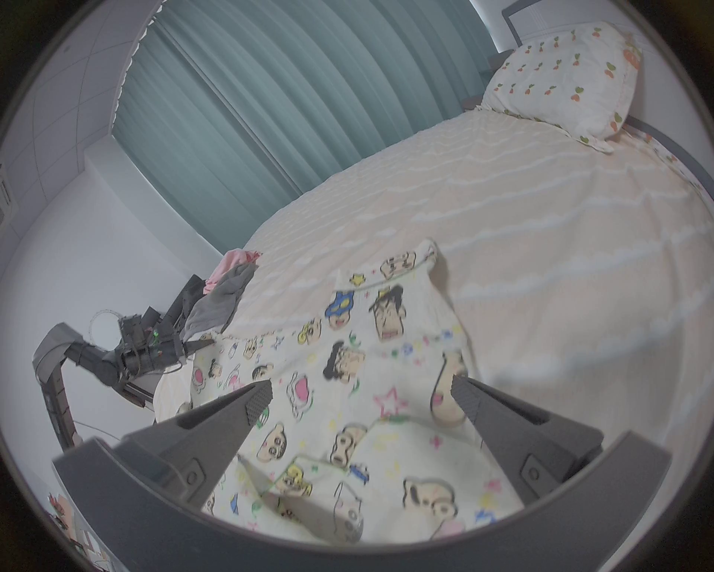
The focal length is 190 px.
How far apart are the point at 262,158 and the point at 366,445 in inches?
69.32

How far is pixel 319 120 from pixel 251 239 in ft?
3.13

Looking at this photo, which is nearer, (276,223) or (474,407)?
(474,407)

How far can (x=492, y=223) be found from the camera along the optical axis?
20.0 cm

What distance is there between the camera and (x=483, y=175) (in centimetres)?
26.5

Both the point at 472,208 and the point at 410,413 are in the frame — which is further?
the point at 472,208

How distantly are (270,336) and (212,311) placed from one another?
12.60 inches

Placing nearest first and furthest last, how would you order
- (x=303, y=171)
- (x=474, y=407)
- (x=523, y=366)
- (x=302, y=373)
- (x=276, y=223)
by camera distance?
(x=474, y=407)
(x=523, y=366)
(x=302, y=373)
(x=276, y=223)
(x=303, y=171)

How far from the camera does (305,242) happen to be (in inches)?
20.46

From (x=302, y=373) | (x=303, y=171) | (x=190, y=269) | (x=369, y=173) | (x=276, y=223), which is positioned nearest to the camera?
(x=302, y=373)

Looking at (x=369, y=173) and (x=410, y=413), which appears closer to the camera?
(x=410, y=413)

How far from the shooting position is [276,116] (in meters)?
0.99

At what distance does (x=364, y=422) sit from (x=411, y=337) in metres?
0.08

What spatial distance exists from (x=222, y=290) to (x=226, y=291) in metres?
0.01

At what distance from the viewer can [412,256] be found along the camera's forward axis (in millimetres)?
238

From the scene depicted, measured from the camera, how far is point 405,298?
18.3 centimetres

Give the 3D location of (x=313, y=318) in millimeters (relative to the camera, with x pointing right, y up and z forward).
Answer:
(-60, -46, 265)

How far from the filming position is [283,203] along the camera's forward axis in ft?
5.13

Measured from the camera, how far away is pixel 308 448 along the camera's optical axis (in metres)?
0.15

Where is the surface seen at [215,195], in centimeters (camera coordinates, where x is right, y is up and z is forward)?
(-143.1, 91.3, 157.2)

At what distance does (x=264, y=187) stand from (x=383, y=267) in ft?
5.49

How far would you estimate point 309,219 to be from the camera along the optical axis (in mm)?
680

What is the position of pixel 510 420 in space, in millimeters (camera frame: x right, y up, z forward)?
(51, -45, 45)
